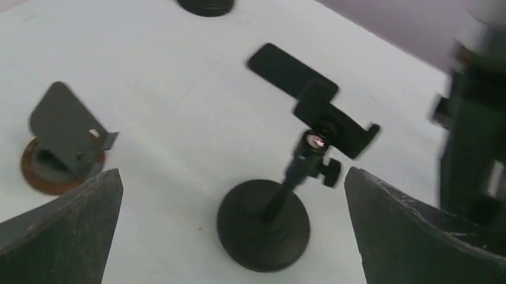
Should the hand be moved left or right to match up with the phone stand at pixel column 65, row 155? left
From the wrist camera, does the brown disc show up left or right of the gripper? left
